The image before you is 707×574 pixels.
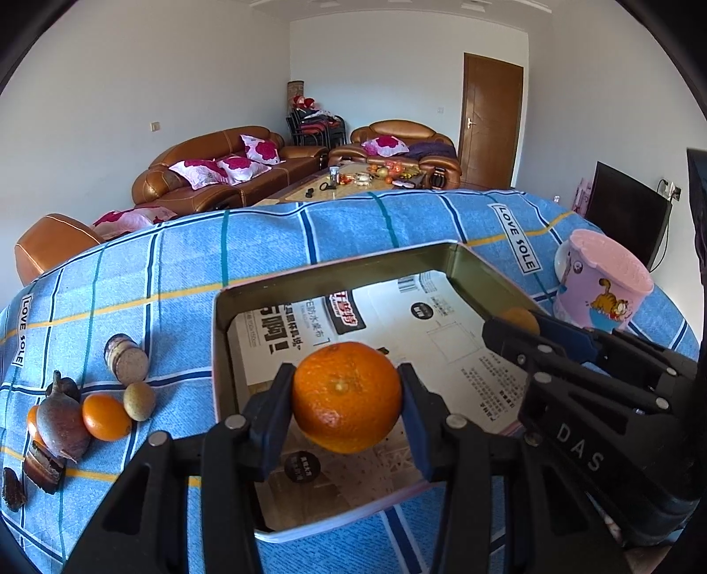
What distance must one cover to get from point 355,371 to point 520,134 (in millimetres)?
4370

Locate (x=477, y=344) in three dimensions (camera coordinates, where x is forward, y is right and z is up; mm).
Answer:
(186, 99, -32)

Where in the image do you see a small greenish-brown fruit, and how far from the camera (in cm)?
[139, 400], 12.9 cm

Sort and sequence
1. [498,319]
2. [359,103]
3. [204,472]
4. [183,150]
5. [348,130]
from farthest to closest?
[348,130]
[359,103]
[183,150]
[498,319]
[204,472]

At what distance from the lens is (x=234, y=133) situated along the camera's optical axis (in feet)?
7.60

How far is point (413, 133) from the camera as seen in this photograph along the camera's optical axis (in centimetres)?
290.8

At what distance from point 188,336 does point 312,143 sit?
145.41 inches

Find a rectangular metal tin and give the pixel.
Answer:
(335,270)

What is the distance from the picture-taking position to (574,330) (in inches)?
4.29

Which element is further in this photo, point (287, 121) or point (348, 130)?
point (348, 130)

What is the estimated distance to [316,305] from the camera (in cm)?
20.8

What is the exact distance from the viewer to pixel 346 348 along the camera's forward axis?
107mm

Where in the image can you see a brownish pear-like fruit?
(62,426)

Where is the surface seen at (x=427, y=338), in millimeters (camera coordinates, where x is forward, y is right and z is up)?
(193, 60, -27)

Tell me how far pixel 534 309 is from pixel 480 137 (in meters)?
4.11

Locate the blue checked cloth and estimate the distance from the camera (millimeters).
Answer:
[176,273], 208 millimeters

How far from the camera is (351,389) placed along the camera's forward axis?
0.308ft

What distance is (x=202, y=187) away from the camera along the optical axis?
1.65 metres

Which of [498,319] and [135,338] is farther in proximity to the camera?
[135,338]

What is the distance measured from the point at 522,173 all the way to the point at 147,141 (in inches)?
176.26

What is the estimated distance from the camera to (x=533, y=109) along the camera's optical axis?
88.90 inches
